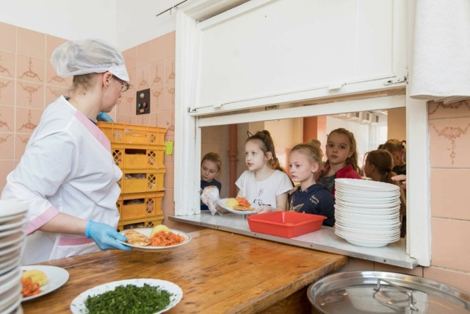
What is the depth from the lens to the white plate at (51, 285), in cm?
102.1
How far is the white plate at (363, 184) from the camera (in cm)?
134.7
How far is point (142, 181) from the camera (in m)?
2.125
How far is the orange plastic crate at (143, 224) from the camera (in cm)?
217.9
